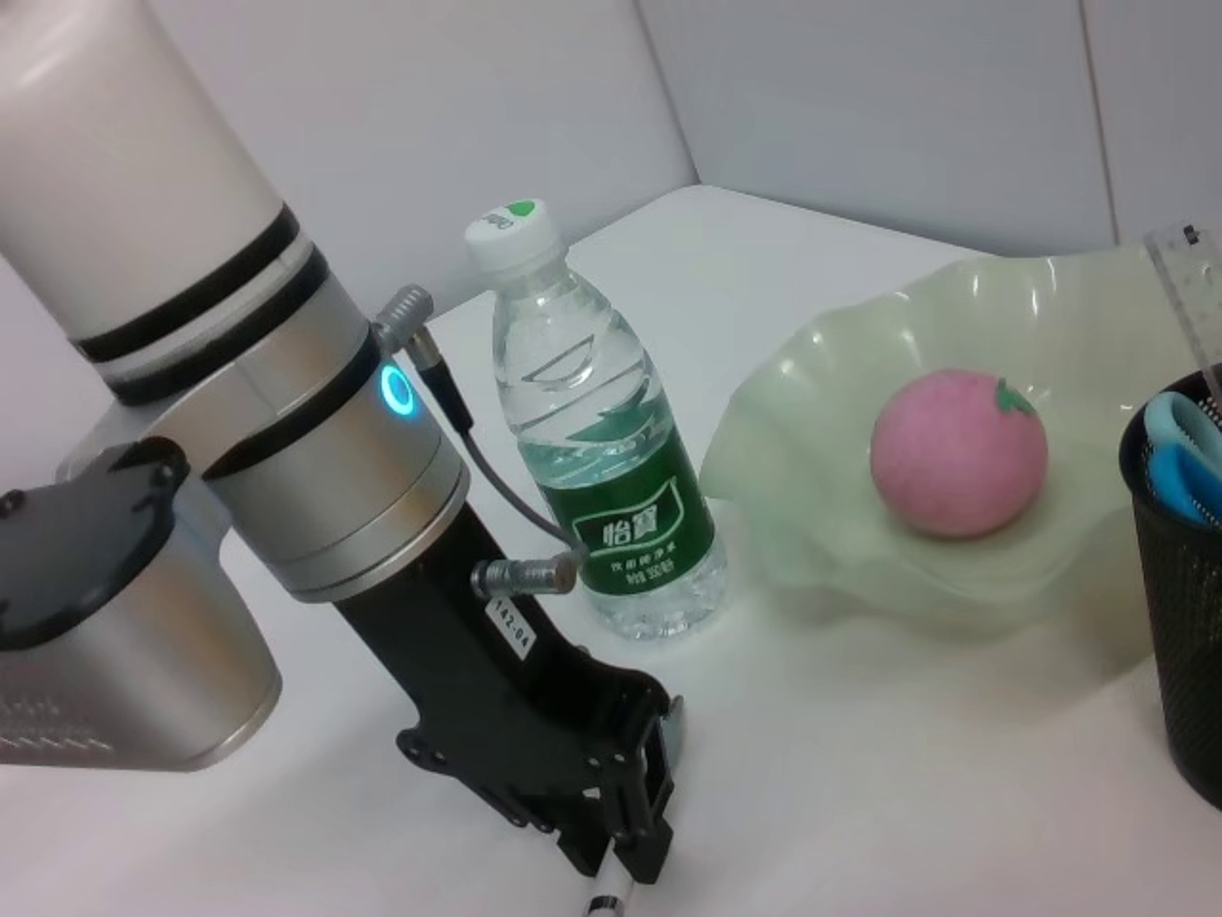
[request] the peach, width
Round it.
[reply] 6 cm
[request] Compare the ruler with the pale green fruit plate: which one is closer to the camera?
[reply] The ruler
